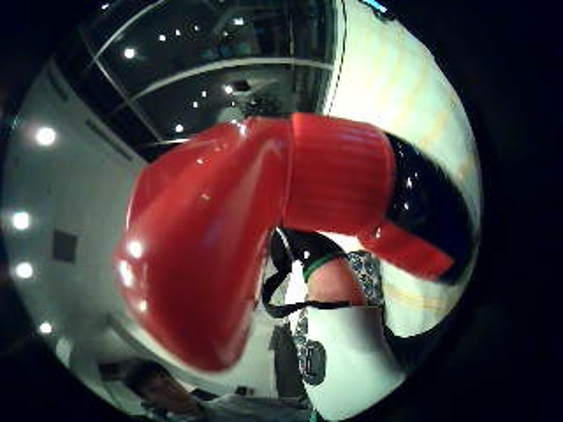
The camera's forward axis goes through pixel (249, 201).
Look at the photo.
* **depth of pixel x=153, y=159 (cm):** 287.7
